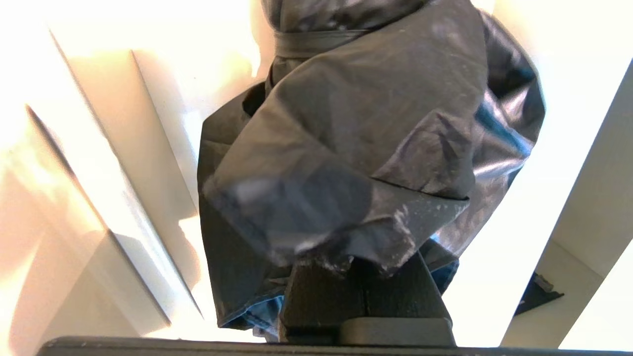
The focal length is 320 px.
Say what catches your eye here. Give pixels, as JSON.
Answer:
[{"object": "umbrella", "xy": [355, 123]}]

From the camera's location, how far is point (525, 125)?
0.419 ft

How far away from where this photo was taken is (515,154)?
121mm

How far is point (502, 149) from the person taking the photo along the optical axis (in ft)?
0.390
